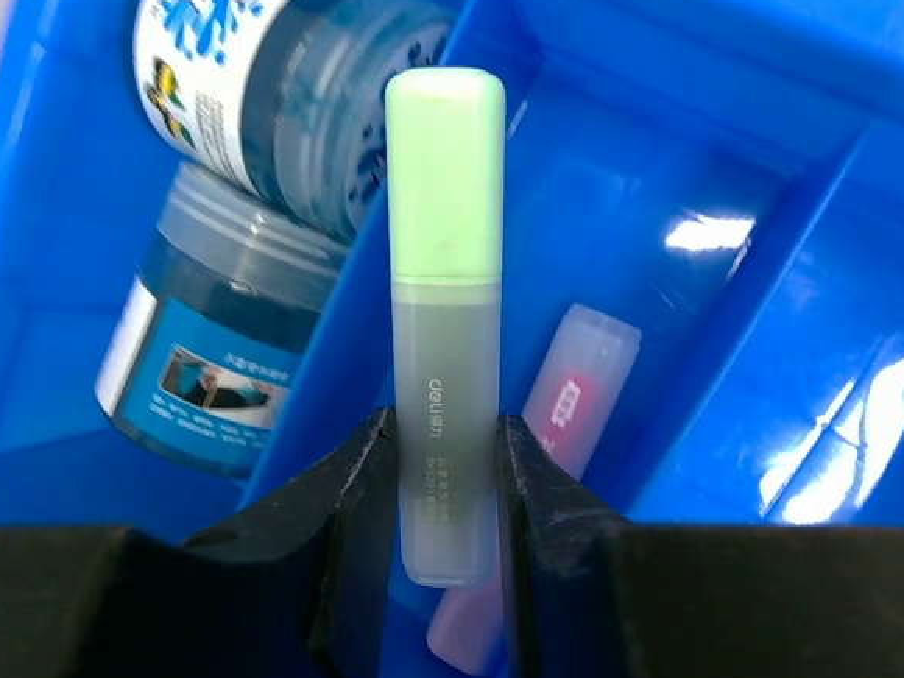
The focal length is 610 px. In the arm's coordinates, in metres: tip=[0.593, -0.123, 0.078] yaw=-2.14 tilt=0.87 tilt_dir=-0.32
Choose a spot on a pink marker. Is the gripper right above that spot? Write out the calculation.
Pink marker: pixel (569, 384)
Going straight down, the gripper lands at: (449, 427)
Gap right in the picture ≈ 0.027 m
Gap up in the picture ≈ 0.009 m
Picture right, in the arm's axes = (cos(yaw), sin(yaw)) = (cos(-2.14), sin(-2.14)) = (-0.539, -0.842)
Picture up, in the arm's axes = (-sin(yaw), cos(yaw)) = (0.842, -0.539)
Move = gap right × picture right + gap up × picture up = 0.027 × (-0.539, -0.842) + 0.009 × (0.842, -0.539) = (-0.007, -0.028) m
Goal = tip + move = (0.593, -0.123) + (-0.007, -0.028) = (0.586, -0.151) m
Length of the move = √((-0.007)² + (-0.028)²) = 0.029 m
Lined up (within 0.02 m)? 0.029 ≥ 0.02, so no
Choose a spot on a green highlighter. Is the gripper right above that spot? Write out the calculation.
Green highlighter: pixel (444, 321)
Going straight down, the gripper lands at: (449, 427)
Gap right in the picture ≈ 0.007 m
Gap up in the picture ≈ 0.025 m
Picture right, in the arm's axes = (cos(yaw), sin(yaw)) = (cos(-2.14), sin(-2.14)) = (-0.539, -0.842)
Picture up, in the arm's axes = (-sin(yaw), cos(yaw)) = (0.842, -0.539)
Move = gap right × picture right + gap up × picture up = 0.007 × (-0.539, -0.842) + 0.025 × (0.842, -0.539) = (0.017, -0.019) m
Goal = tip + move = (0.593, -0.123) + (0.017, -0.019) = (0.610, -0.142) m
Length of the move = √(0.017² + (-0.019)²) = 0.025 m
Lined up (within 0.02 m)? 0.025 ≥ 0.02, so no
